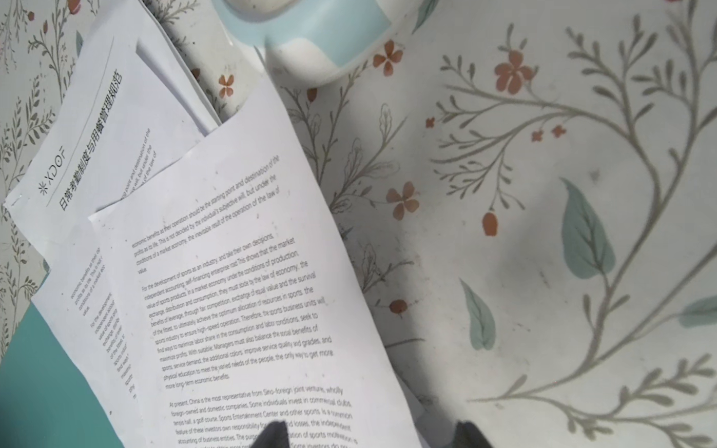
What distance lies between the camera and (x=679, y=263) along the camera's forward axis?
101 millimetres

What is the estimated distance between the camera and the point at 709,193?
98mm

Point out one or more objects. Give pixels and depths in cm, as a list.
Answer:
- headed sheet (72,156): 26.4 cm
- top sheet (258,316): 18.0 cm

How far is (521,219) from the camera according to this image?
12.2 centimetres

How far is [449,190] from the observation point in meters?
0.134

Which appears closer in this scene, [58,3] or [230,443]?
[230,443]

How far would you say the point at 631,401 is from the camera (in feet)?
0.351

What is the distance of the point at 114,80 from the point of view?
23.3 cm

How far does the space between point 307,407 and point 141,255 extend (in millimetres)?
143

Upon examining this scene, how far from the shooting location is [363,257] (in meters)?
0.153

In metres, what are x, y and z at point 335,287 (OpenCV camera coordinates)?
(-0.010, 0.027, 0.153)

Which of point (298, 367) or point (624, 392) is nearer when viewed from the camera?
point (624, 392)

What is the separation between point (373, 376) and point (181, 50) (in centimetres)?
19.4

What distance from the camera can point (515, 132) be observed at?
12.3 cm

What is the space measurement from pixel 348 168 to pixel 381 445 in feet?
0.383

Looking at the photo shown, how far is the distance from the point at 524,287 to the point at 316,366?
10.0 centimetres

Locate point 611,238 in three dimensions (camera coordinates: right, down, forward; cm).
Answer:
(8.2, 0.5, 10.9)

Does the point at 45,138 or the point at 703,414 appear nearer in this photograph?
the point at 703,414
